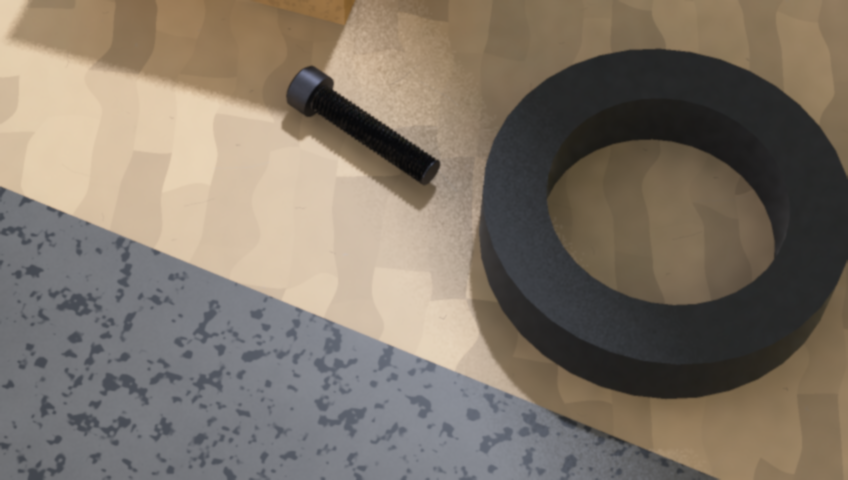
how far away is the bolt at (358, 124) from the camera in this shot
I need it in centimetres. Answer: 57 cm
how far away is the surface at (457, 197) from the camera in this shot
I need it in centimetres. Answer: 57 cm
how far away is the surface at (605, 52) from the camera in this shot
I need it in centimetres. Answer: 60 cm
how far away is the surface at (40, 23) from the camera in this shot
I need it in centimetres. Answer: 60 cm
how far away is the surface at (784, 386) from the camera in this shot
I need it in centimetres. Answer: 53 cm
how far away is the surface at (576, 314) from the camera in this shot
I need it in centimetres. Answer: 52 cm
